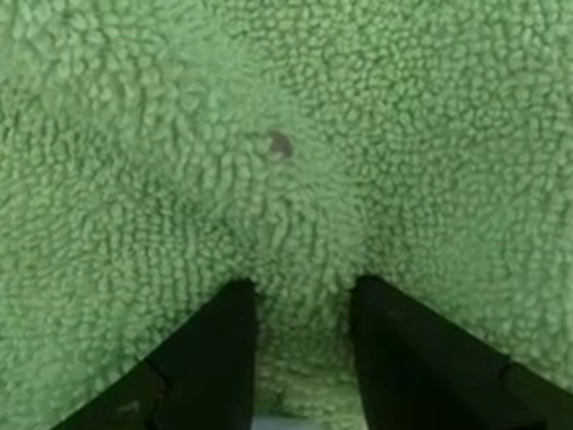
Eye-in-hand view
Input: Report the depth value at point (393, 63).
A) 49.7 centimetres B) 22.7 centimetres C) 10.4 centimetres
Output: C) 10.4 centimetres
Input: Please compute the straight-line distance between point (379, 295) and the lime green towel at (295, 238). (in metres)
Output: 0.016 metres
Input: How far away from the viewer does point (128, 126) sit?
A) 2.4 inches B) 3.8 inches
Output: B) 3.8 inches
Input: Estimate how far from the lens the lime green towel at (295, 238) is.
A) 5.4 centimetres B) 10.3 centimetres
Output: B) 10.3 centimetres
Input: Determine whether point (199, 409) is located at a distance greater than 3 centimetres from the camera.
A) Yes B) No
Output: A) Yes
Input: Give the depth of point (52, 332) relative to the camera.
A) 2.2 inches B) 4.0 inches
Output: B) 4.0 inches
